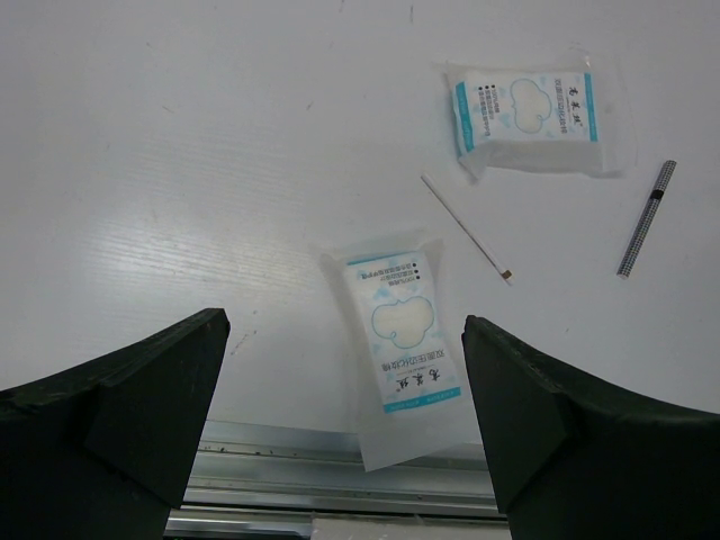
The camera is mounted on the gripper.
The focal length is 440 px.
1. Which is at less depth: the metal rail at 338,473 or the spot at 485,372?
That's the spot at 485,372.
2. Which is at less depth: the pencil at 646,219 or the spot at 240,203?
That's the spot at 240,203.
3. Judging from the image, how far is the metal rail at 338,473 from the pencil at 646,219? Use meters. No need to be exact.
That's roughly 0.37m.
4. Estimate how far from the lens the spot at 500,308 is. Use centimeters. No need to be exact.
39cm.
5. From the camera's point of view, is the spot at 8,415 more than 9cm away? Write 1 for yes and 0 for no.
0
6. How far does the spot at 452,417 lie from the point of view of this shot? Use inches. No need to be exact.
Roughly 15in.
